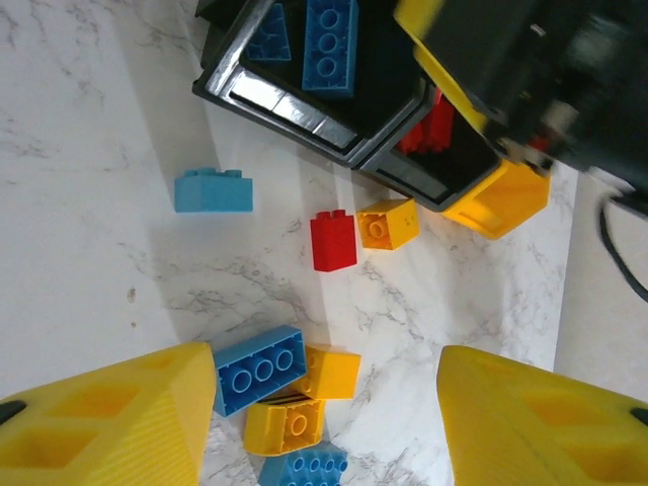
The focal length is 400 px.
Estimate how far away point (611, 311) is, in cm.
70.2
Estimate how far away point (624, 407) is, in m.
0.06
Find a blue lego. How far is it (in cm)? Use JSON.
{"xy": [206, 189], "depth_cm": 20.1}
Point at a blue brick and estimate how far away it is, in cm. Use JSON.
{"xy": [264, 363], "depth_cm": 24.9}
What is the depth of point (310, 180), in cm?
29.0
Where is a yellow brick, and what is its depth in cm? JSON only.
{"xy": [331, 379], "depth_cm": 26.9}
